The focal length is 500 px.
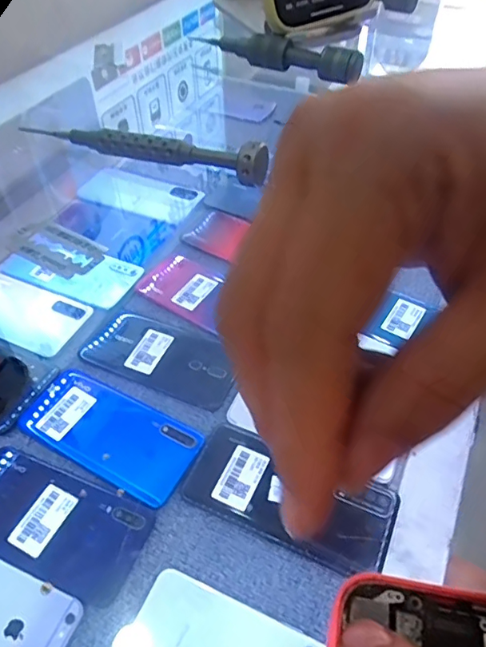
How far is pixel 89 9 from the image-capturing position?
1838 mm

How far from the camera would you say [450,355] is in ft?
0.316

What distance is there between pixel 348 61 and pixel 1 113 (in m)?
1.553

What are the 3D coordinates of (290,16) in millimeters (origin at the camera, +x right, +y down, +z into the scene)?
(28, -179, 292)

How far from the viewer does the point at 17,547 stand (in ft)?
1.244

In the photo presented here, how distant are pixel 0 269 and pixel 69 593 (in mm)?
376

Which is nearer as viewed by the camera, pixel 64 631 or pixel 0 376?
pixel 0 376

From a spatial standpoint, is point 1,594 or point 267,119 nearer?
point 1,594

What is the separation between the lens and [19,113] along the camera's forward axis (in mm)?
1571

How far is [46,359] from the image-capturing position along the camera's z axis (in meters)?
0.502

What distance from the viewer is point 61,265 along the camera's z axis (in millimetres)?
189

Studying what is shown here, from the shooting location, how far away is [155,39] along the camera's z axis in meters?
1.994

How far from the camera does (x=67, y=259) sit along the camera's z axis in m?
0.192

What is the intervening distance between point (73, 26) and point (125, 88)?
26.4 centimetres

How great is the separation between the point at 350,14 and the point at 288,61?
59 mm

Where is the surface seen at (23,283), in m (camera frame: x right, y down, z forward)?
(-0.248, -0.046, 0.565)

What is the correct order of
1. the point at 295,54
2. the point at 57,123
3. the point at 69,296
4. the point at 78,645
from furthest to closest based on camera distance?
the point at 57,123, the point at 69,296, the point at 78,645, the point at 295,54

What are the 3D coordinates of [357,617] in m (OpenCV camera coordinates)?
(0.024, 0.061, 0.105)

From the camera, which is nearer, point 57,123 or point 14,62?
point 14,62

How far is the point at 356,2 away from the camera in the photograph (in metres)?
0.304

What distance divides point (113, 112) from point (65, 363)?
5.648 feet

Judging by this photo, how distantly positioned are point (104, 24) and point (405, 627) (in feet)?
7.066

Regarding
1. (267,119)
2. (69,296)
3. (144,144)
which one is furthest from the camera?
(267,119)
